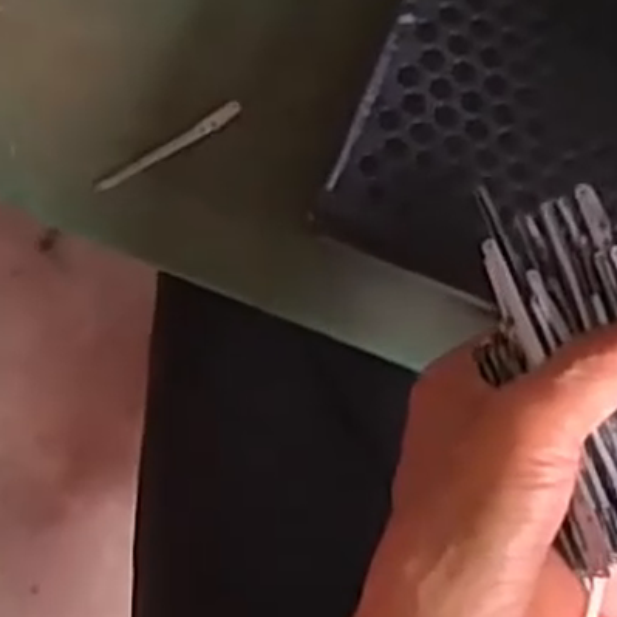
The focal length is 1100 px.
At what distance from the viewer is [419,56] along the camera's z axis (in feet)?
1.261

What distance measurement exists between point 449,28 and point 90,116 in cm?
15.5

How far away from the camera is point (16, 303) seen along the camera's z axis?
1024 millimetres

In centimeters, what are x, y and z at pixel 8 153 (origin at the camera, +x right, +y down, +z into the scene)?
(-12.4, -6.4, 44.6)

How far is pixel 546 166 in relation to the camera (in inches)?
14.96

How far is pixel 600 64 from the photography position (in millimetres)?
384

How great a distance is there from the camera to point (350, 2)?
0.452m

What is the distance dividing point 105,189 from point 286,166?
0.075 metres

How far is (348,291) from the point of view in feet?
1.449

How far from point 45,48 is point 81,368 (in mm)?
591

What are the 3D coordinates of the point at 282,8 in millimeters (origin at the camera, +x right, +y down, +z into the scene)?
(-11, -126, 453)

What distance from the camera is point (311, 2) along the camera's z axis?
452mm

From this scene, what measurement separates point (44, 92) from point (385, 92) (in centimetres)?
15.5

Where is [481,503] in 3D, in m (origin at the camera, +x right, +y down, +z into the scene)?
(0.043, 0.049, 0.286)

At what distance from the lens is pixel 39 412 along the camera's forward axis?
101.7 centimetres

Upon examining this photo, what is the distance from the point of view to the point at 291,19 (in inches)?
17.80
